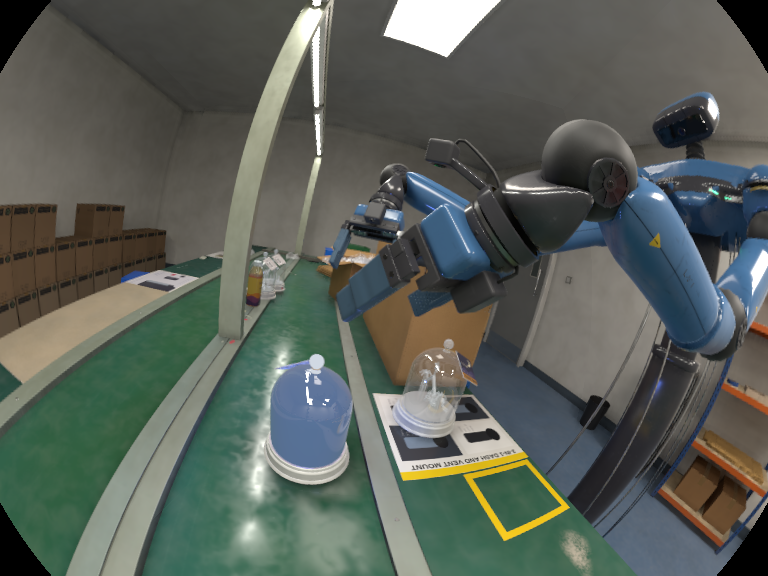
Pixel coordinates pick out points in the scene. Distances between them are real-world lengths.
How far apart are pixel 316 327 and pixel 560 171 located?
1.045m

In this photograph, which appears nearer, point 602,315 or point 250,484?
point 250,484

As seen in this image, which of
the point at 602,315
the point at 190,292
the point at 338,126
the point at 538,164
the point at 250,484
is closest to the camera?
the point at 250,484

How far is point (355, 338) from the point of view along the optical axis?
3.415 feet

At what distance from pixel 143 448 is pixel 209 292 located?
101.7 cm

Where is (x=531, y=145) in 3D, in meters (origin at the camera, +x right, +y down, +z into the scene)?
(1.971, -1.904, 2.806)

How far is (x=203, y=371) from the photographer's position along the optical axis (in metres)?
0.534

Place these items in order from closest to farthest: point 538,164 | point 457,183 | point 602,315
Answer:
point 602,315 → point 538,164 → point 457,183

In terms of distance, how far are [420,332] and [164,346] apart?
2.515 ft

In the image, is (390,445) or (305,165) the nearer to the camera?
(390,445)

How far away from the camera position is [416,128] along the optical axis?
3.400 metres

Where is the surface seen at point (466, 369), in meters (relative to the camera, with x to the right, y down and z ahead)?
(0.183, 0.181, 0.549)

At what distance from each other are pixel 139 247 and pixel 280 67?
361.4 centimetres

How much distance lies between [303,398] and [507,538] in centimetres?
42.1

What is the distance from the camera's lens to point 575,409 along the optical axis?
2.049 meters

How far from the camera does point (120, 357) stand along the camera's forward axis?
1.449 ft

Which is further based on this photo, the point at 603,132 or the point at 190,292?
the point at 190,292

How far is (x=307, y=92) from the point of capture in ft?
8.854

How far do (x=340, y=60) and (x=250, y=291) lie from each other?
8.106 feet

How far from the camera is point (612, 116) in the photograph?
1.441m

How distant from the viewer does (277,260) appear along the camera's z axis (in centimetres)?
133.7

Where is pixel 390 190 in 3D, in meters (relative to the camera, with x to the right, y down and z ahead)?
(0.013, -0.193, 0.500)

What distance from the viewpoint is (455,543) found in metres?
0.264
